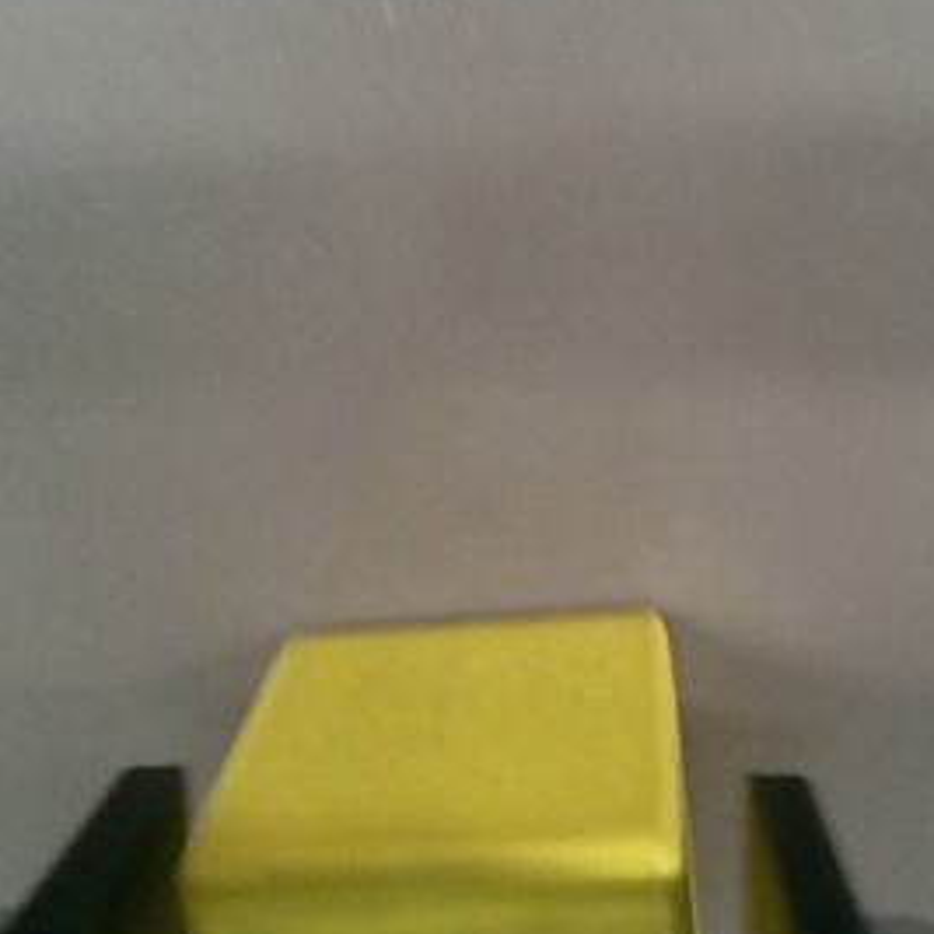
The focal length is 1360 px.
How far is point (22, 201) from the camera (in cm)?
15.9
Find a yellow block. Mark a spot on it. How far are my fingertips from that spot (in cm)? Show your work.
Where the fingertips would meet: pixel (475, 841), depth ≈ 16.4 cm
Yellow block: pixel (435, 865), depth ≈ 13.2 cm
Forward = object depth − fingertip depth = 13.2 − 16.4 = -3.2 cm
Right of the fingertips ≈ -0.2 cm
Down from the fingertips ≈ -0.9 cm
Distance = √(forward² + right² + down²) = √((-3.2)² + (-0.2)² + (-0.9)²) = 3.3 cm
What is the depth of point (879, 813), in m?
0.178
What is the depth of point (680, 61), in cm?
15.1
